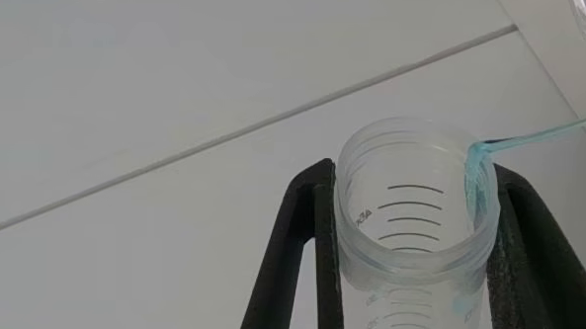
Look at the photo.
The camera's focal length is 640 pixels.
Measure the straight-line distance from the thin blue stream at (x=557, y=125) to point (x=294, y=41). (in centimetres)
around 18.2 centimeters
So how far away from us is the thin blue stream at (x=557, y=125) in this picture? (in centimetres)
around 38.4 centimeters
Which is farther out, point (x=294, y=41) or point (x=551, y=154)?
point (x=294, y=41)
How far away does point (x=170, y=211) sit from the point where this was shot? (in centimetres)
around 39.8 centimeters
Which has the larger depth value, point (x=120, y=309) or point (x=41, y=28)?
point (x=41, y=28)
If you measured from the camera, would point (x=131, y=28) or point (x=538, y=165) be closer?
point (x=538, y=165)
